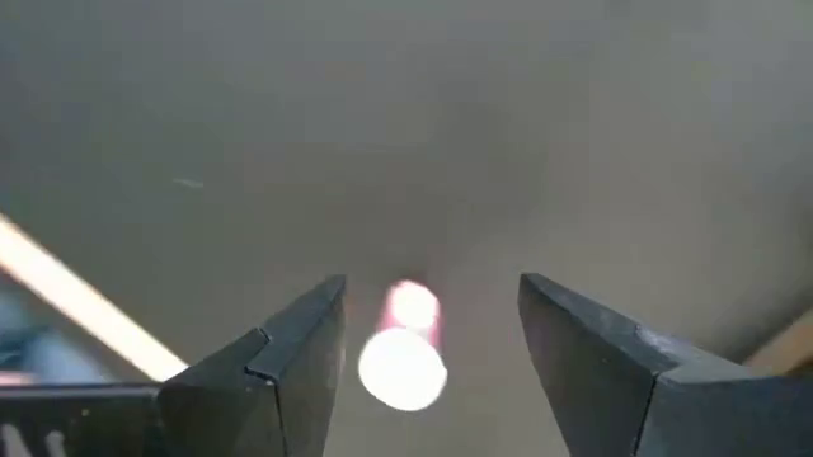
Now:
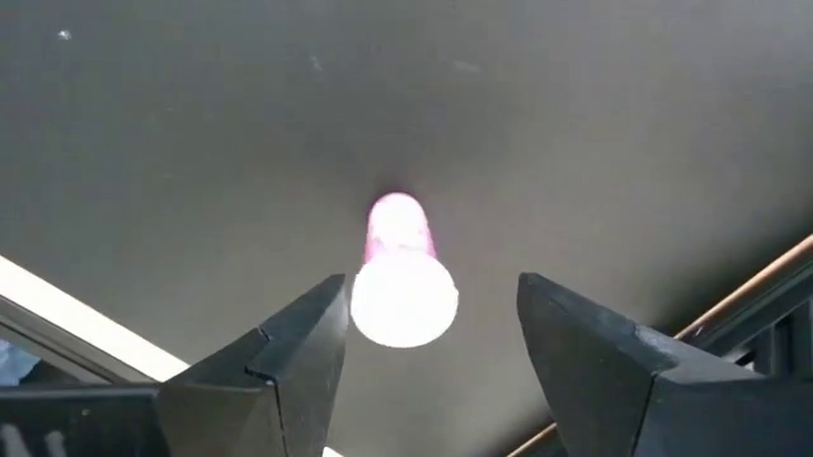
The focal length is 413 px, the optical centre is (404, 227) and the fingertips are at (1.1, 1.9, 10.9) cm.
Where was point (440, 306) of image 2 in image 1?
[431, 380]
